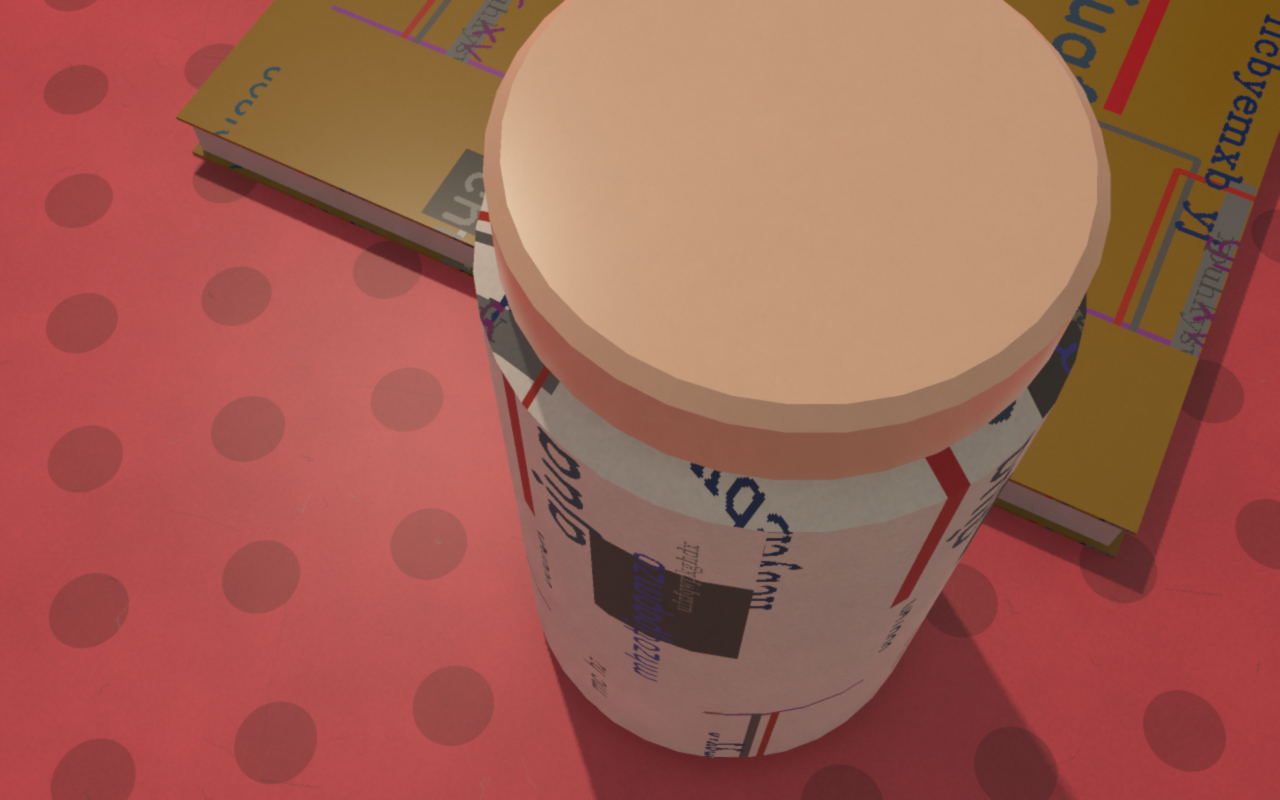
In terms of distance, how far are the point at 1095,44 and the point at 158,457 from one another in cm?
22.3

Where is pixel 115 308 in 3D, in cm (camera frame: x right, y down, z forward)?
(-11.2, -2.0, 28.5)

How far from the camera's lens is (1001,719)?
24.5 centimetres

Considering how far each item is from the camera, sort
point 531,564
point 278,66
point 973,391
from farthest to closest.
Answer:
point 278,66
point 531,564
point 973,391

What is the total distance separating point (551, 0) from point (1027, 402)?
197 millimetres

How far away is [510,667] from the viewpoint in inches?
9.80

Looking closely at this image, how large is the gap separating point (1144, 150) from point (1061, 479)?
83 mm

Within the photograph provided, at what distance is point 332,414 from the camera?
27.3 cm

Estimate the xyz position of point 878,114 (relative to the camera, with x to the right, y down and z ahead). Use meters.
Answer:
(0.025, -0.030, 0.142)

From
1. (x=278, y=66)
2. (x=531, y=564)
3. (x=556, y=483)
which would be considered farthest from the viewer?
(x=278, y=66)

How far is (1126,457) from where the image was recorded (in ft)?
0.837

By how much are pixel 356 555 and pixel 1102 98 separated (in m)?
0.189

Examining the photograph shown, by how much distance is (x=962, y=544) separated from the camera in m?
0.173

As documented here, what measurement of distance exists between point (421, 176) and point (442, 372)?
4.3 cm

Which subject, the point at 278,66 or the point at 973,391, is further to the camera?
the point at 278,66

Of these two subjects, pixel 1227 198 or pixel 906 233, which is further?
pixel 1227 198

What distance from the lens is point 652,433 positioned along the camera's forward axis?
0.445 ft

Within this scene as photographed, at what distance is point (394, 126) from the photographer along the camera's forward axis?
291 mm

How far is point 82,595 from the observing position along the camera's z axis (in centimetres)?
25.5

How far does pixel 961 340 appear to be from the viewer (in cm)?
13.0

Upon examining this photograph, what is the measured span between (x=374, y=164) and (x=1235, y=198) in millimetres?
183

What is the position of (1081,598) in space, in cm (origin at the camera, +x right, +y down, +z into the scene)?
(8.4, 3.8, 25.6)
